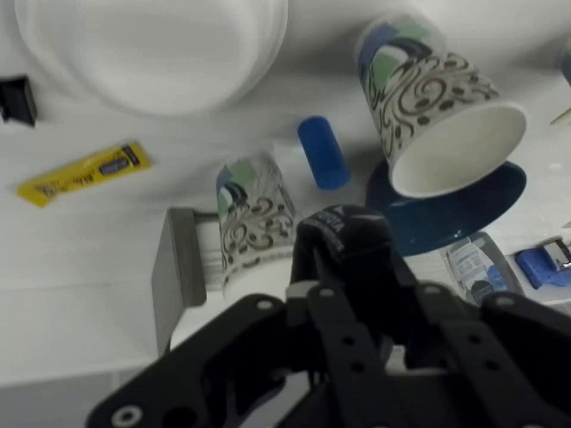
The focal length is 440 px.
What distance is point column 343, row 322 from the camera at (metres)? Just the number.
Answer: 0.105
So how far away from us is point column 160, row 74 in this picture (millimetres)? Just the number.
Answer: 247
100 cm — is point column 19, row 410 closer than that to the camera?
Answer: Yes.
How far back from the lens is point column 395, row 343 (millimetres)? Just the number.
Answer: 139
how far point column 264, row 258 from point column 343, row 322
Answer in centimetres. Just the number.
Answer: 22.7
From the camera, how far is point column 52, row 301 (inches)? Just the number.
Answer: 22.8
